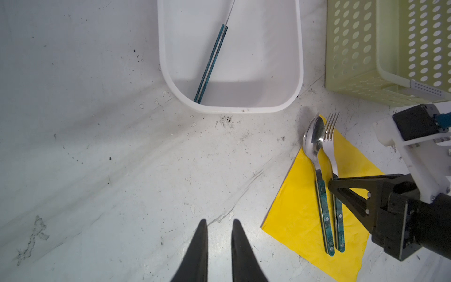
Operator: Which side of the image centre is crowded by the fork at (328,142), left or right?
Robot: right
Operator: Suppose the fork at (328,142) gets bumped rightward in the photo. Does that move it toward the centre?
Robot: no
